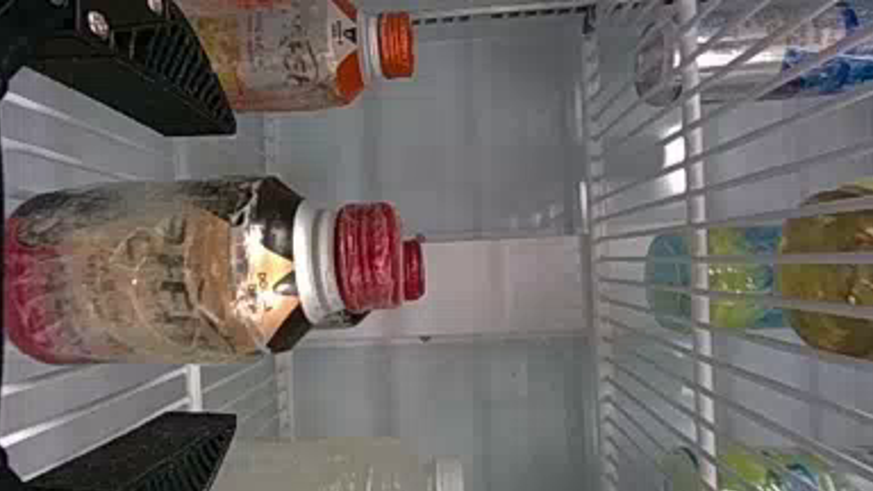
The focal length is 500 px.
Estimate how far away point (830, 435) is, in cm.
44.2
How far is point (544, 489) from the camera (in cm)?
44.7
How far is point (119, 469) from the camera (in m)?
0.12
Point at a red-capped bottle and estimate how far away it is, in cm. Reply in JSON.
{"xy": [155, 273], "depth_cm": 14.4}
